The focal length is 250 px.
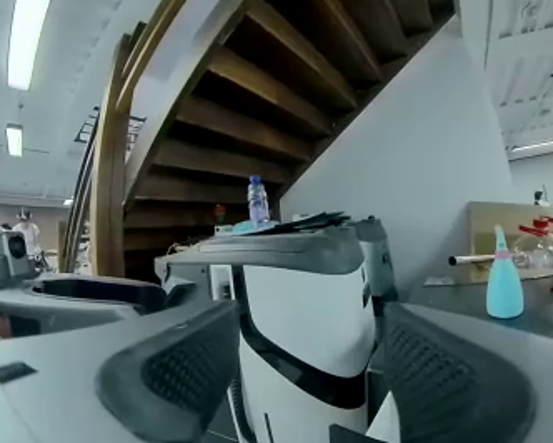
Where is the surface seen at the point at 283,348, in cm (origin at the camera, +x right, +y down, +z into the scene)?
(1.3, 33.2, 63.9)

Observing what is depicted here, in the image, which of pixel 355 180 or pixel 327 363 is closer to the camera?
pixel 327 363

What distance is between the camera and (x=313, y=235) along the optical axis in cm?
74.8

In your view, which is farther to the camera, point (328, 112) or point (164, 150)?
point (328, 112)

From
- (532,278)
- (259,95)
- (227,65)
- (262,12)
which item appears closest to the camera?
(532,278)

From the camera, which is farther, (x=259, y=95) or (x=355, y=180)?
(x=355, y=180)

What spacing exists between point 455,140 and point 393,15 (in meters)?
0.957

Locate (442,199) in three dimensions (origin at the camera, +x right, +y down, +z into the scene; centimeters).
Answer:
(113.6, -12.4, 149.7)

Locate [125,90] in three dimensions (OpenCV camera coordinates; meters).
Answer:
(-0.890, -0.705, 1.236)

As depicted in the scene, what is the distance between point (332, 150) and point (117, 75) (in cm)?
160.7

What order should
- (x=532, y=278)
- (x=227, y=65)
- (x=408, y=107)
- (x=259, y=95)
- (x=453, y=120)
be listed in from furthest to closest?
1. (x=408, y=107)
2. (x=453, y=120)
3. (x=259, y=95)
4. (x=227, y=65)
5. (x=532, y=278)

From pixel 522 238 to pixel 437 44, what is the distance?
1586 millimetres

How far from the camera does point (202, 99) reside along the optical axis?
118.8 centimetres

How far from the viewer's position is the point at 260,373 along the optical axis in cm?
65.3

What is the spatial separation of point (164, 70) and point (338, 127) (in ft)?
4.499

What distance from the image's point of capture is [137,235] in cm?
167.1

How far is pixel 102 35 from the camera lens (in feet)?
4.474

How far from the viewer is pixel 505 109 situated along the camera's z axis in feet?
9.124

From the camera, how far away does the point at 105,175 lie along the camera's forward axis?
50.58 inches

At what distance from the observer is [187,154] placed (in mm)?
1377

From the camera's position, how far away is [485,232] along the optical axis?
4.007 feet

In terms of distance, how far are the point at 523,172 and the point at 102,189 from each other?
6.596 metres

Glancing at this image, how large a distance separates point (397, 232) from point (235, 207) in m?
1.234
